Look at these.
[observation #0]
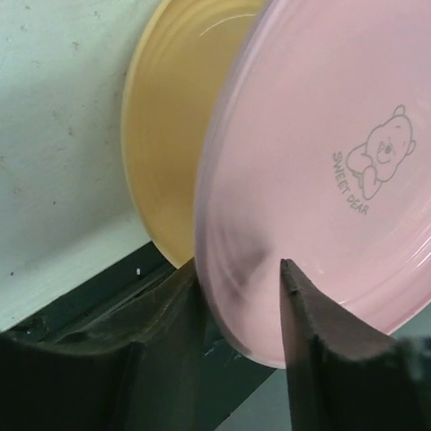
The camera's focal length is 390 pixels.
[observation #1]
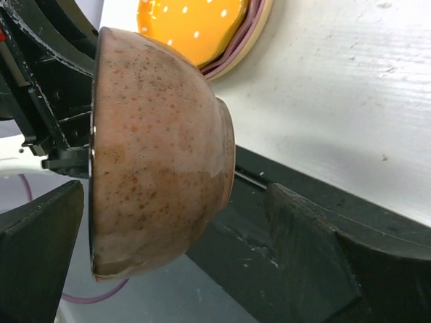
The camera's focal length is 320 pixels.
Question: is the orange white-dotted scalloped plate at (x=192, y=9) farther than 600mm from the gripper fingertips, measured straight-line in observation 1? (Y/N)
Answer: N

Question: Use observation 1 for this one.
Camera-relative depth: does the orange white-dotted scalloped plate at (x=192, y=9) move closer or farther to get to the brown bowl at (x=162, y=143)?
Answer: closer

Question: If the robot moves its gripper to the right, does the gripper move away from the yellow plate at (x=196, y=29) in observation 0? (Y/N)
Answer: Y

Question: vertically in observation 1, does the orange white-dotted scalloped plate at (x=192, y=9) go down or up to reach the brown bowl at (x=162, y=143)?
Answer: down

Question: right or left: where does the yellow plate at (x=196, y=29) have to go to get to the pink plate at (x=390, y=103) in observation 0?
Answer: right

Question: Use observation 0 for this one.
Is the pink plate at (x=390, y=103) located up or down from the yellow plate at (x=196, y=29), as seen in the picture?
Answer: down

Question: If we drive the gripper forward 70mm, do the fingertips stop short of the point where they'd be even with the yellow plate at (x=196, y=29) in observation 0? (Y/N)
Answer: Y

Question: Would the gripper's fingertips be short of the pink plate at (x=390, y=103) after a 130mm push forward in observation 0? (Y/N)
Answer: N

